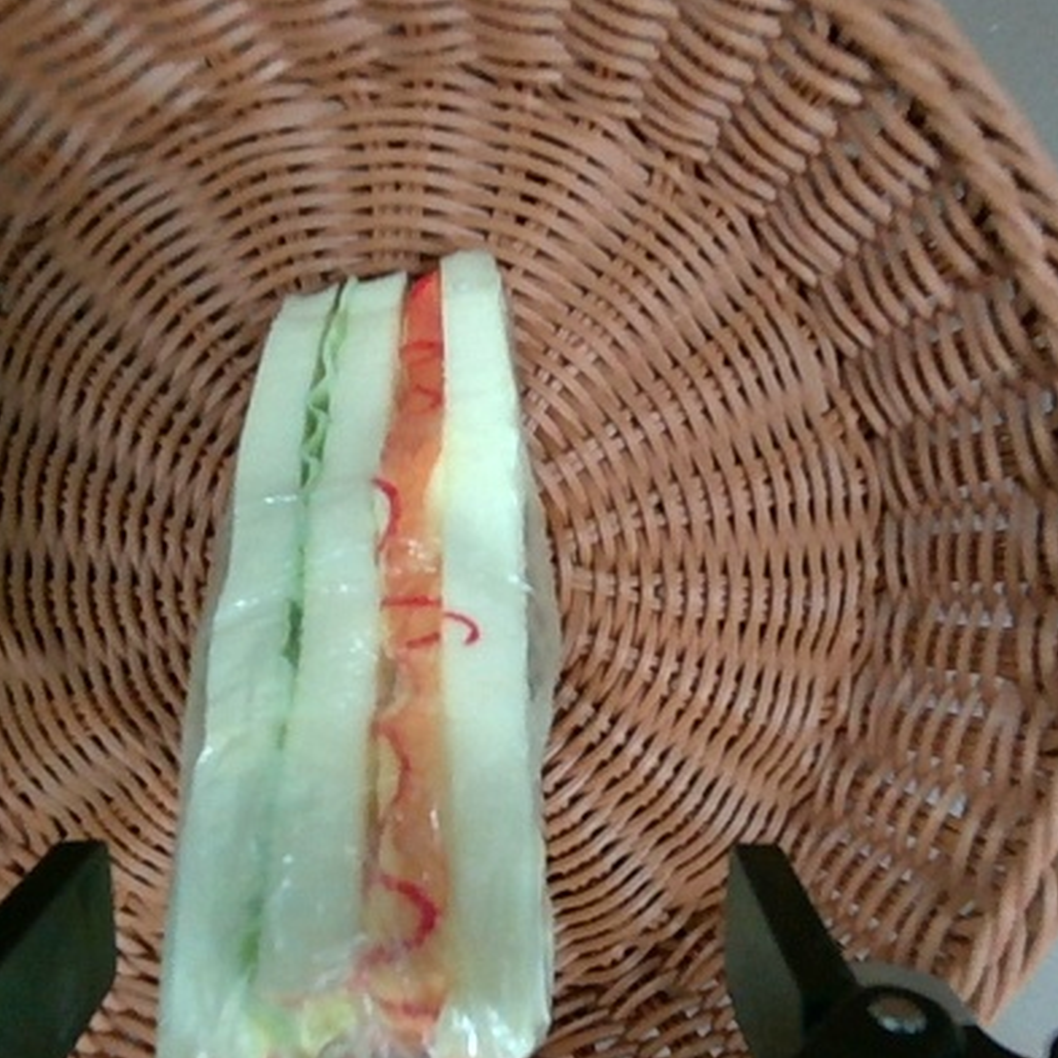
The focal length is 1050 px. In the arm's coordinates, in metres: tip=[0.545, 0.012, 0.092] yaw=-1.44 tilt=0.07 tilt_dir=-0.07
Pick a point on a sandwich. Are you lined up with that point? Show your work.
Sandwich: pixel (370, 698)
Where the gripper would land: (427, 857)
Gap right in the image ≈ -0.007 m
Gap up in the image ≈ 0.028 m
Image right, in the arm's axes = (cos(yaw), sin(yaw)) = (cos(-1.44), sin(-1.44)) = (0.130, -0.991)
Image up, in the arm's axes = (-sin(yaw), cos(yaw)) = (0.991, 0.130)
Move = gap right × image right + gap up × image up = -0.007 × (0.130, -0.991) + 0.028 × (0.991, 0.130) = (0.027, 0.011) m
Target = tip + move = (0.545, 0.012) + (0.027, 0.011) = (0.572, 0.023) m
Distance to move = √(0.027² + 0.011²) = 0.029 m
Lined up (within 0.02 m)? 0.029 ≥ 0.02, so no
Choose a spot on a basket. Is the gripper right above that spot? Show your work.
Basket: pixel (822, 537)
Where the gripper would land: (427, 857)
Gap right in the image ≈ 0.085 m
Gap up in the image ≈ 0.041 m
Image right, in the arm's axes = (cos(yaw), sin(yaw)) = (cos(-1.44), sin(-1.44)) = (0.130, -0.991)
Image up, in the arm's axes = (-sin(yaw), cos(yaw)) = (0.991, 0.130)
Move = gap right × image right + gap up × image up = 0.085 × (0.130, -0.991) + 0.041 × (0.991, 0.130) = (0.052, -0.079) m
Target = tip + move = (0.545, 0.012) + (0.052, -0.079) = (0.597, -0.067) m
Distance to move = √(0.052² + (-0.079)²) = 0.095 m
Lined up (within 0.02 m)? 0.095 ≥ 0.02, so no
